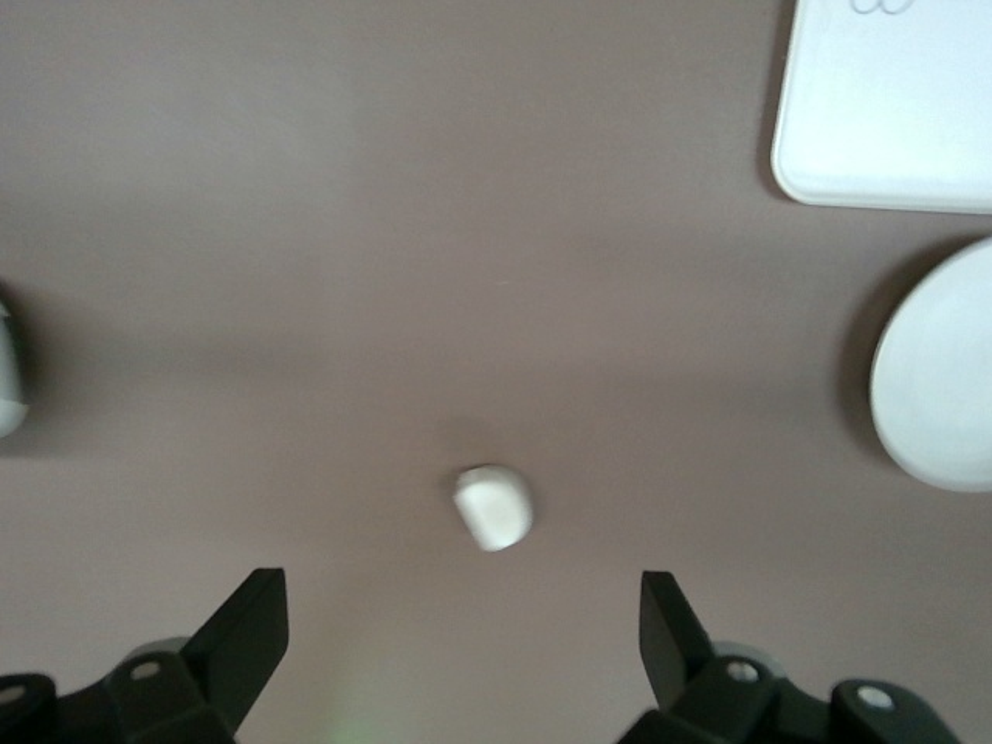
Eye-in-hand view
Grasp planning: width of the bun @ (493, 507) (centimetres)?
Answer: About 5.8 centimetres, judging by the image.
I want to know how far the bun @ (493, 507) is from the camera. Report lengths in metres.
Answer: That's 0.475 metres.
